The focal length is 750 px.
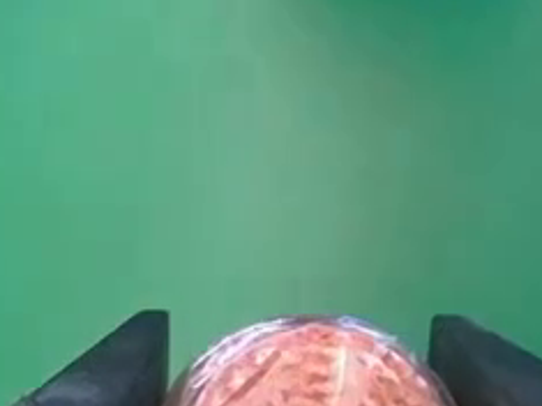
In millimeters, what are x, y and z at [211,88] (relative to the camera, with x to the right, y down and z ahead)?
(-20, -38, 251)

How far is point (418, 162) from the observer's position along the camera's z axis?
233 mm

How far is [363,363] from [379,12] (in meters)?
0.184

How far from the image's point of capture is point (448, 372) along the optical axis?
0.317ft

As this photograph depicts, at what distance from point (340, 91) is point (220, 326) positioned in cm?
8.4

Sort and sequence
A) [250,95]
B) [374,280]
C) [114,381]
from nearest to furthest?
[114,381] → [374,280] → [250,95]

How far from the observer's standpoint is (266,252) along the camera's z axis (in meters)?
0.235

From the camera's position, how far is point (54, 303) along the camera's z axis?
24.3cm

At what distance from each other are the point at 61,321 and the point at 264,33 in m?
0.117

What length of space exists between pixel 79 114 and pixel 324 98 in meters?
0.085

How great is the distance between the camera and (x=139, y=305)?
23.8 centimetres

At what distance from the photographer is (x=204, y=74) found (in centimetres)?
25.2

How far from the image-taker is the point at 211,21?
257 millimetres

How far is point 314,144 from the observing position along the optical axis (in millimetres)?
240

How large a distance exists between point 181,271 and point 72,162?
2.17 inches

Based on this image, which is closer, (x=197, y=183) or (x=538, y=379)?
(x=538, y=379)

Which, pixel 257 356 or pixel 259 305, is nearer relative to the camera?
pixel 257 356

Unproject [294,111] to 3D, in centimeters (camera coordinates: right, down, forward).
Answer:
(0.7, -2.9, 24.4)

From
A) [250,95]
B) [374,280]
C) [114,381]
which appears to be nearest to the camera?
[114,381]

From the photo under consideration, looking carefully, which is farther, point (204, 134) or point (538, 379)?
point (204, 134)

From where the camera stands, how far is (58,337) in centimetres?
24.0

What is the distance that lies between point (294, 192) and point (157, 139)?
0.164 ft

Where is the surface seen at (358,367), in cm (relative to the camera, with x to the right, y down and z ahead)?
(1.0, 1.8, 8.3)
